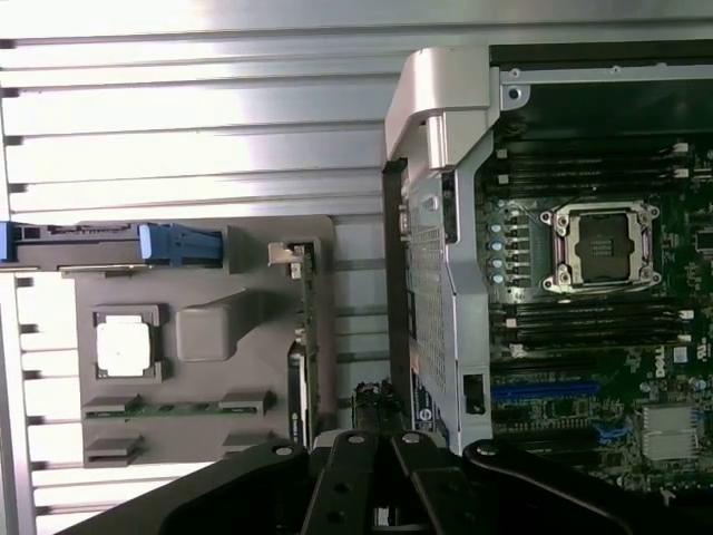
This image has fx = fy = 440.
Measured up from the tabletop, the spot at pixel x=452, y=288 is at sixteen centimetres.
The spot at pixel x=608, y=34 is zero centimetres above the tabletop.
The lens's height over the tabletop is thirty-eight centimetres.
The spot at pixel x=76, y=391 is zero centimetres above the tabletop.
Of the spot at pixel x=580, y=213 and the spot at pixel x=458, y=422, the spot at pixel x=580, y=213 is lower.
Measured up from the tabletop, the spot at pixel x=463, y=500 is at thirty centimetres.
